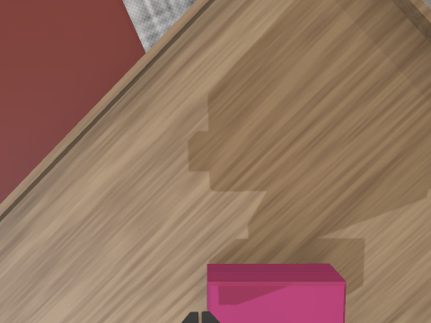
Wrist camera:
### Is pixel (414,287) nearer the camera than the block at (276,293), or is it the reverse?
The block at (276,293)

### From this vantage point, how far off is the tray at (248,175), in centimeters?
Roughly 16.0 cm

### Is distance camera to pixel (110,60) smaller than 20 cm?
Yes

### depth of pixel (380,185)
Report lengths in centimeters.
Roughly 16.3 cm

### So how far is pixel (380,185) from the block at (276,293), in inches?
Roughly 2.6 in

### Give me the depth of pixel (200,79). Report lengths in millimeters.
Roughly 155 mm

